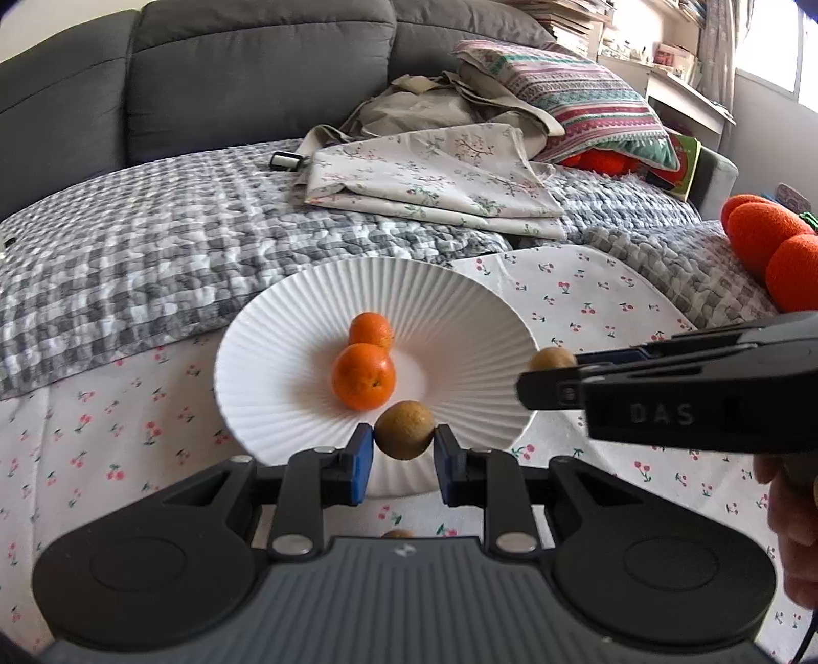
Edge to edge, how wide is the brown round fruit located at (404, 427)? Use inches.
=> Around 0.8 inches
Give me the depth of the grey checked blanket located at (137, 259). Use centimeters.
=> Around 28.1 centimeters
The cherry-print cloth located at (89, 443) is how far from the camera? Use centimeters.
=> Around 20.6 centimeters
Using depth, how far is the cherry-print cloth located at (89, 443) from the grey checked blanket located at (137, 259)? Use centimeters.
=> Around 17.1 centimeters
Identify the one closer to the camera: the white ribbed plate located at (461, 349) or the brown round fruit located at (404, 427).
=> The brown round fruit
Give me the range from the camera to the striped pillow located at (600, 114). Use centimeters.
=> Around 49.0 centimeters
